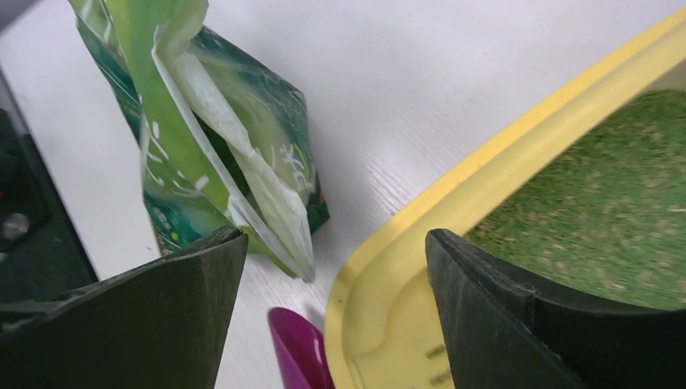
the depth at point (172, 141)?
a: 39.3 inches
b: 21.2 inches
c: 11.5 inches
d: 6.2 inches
d
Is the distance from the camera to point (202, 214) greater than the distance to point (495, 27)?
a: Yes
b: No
b
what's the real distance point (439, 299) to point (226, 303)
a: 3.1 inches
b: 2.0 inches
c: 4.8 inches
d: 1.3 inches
a
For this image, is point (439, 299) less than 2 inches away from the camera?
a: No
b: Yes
a
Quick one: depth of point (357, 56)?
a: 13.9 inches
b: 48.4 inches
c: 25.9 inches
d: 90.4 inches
a
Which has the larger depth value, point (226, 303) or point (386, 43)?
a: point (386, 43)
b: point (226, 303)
a
